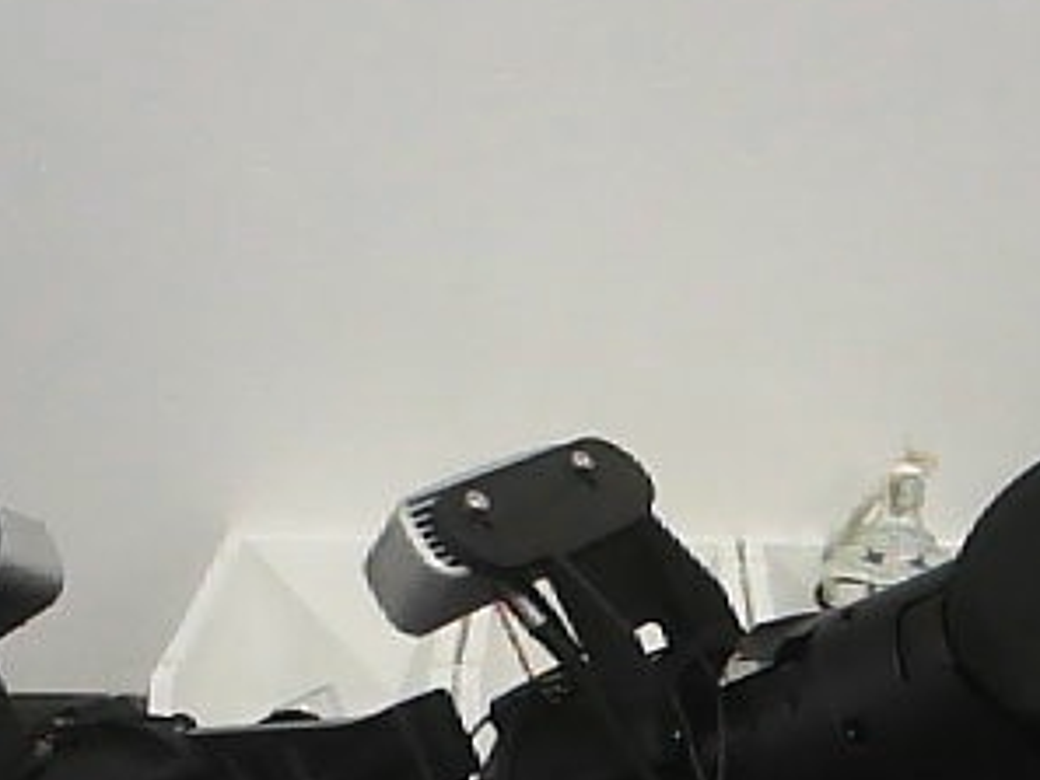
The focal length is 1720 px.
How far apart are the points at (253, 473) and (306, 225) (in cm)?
15.4
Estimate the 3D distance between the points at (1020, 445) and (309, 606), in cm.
44.1
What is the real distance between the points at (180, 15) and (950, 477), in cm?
50.9
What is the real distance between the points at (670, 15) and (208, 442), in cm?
36.4
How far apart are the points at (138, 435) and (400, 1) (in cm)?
29.6
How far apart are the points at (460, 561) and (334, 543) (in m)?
0.71
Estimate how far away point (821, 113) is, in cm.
95.0
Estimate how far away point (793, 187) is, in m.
0.96
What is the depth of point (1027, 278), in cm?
98.4
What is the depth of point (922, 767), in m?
0.33
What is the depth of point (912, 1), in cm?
92.7
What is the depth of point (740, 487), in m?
1.04
